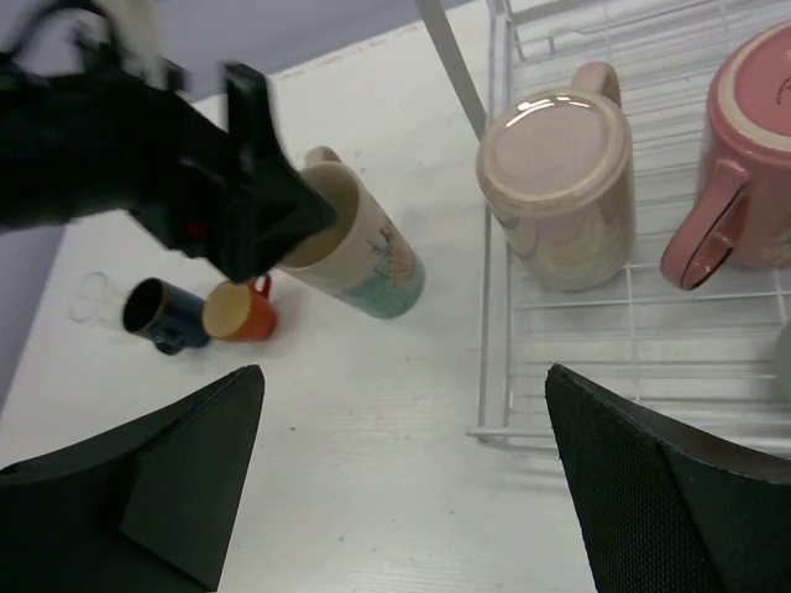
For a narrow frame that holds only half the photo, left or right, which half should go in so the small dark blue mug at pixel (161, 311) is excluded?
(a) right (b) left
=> (a)
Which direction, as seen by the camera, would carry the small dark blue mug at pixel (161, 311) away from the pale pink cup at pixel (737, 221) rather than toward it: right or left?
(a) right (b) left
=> (b)
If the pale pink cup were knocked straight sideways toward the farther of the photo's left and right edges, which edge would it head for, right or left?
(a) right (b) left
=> (b)
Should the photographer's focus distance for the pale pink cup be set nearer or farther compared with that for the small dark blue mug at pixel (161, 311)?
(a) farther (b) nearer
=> (b)
